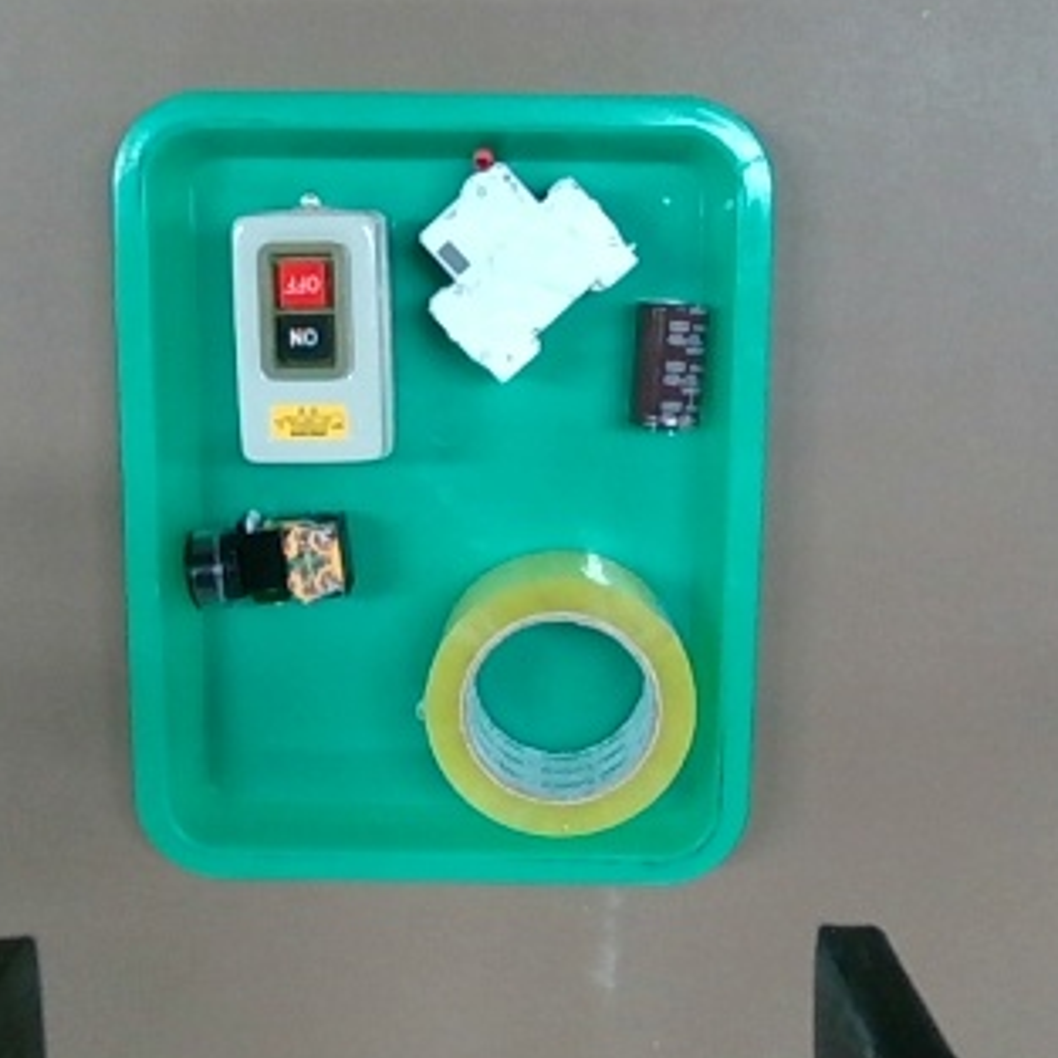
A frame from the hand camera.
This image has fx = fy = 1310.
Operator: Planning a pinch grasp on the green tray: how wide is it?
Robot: 263 millimeters
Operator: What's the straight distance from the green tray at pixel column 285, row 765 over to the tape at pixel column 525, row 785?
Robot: 115 millimeters
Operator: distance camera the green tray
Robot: 588 millimeters
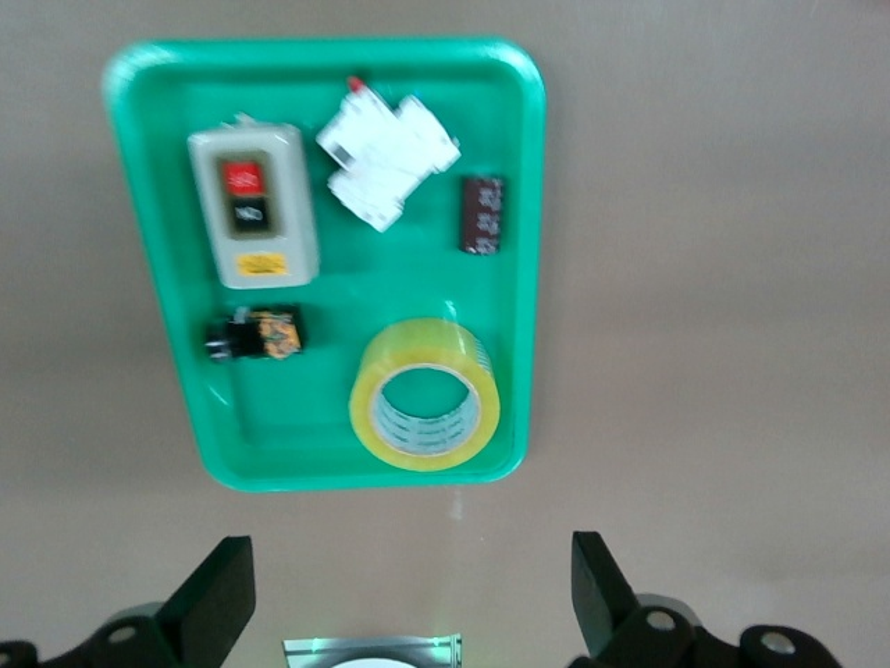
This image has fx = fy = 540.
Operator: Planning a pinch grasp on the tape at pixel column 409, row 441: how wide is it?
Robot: 108 millimeters
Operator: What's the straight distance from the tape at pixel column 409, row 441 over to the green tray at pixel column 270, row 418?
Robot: 121 millimeters
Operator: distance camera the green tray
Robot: 450 millimeters
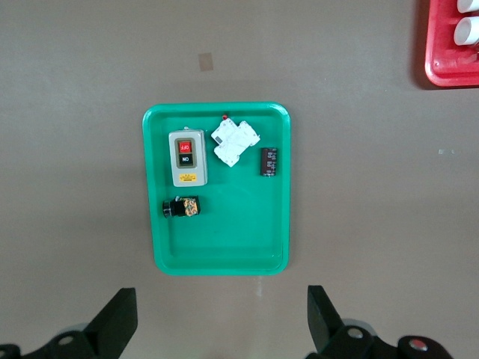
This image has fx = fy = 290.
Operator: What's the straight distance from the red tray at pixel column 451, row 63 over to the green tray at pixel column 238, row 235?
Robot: 493 millimeters
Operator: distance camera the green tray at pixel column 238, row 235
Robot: 583 millimeters
